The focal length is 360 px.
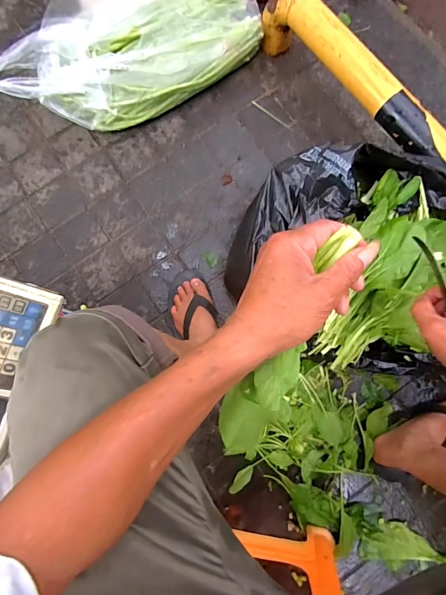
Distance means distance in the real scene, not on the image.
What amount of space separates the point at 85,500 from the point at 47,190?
81.4cm

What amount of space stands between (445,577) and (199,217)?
2.389 ft

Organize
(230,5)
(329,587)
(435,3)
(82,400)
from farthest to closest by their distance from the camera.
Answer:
(435,3) → (230,5) → (329,587) → (82,400)

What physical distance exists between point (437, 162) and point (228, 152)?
45.3 centimetres

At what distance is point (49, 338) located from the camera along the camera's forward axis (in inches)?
12.45

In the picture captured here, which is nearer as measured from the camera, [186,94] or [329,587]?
[329,587]

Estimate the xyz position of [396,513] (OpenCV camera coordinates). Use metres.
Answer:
(0.353, 0.438, 0.741)

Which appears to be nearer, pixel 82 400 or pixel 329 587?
pixel 82 400

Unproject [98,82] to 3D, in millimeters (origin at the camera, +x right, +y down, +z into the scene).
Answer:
(-272, -474, 774)

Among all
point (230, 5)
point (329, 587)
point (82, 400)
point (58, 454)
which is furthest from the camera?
point (230, 5)

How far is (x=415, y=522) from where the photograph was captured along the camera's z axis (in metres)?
0.740

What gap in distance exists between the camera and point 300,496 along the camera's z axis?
0.727m

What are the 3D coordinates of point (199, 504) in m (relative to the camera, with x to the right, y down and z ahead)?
(-0.023, 0.197, 0.351)

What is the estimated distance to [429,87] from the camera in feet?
2.881

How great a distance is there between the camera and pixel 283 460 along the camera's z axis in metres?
0.752

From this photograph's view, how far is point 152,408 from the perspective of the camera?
0.253 meters

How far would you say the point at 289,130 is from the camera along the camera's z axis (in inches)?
34.44

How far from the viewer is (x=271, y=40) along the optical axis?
850 millimetres

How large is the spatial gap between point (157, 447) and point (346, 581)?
2.336 ft

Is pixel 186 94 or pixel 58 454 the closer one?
pixel 58 454

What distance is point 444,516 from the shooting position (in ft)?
2.437

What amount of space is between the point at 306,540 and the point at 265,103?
3.199 ft

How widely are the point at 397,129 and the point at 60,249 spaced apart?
77.6 centimetres
